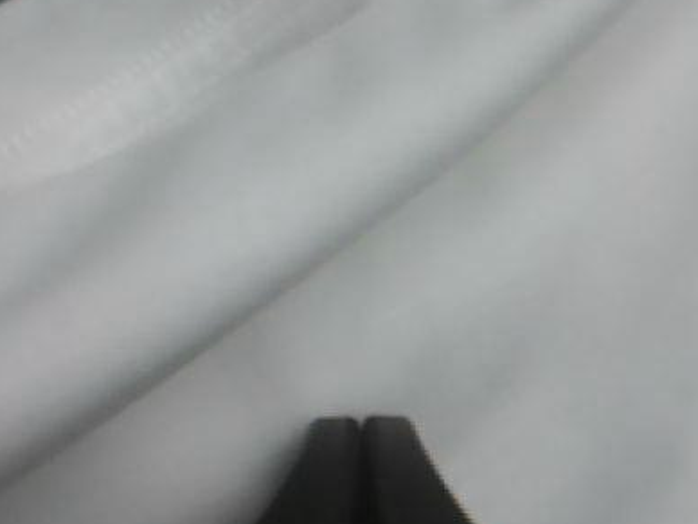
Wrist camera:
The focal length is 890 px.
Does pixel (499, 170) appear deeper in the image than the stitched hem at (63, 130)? yes
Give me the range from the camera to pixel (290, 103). 13.7cm
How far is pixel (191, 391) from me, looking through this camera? 12.5cm
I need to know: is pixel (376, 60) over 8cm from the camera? yes
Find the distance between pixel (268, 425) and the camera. 12.7cm
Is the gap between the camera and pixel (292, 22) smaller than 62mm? no
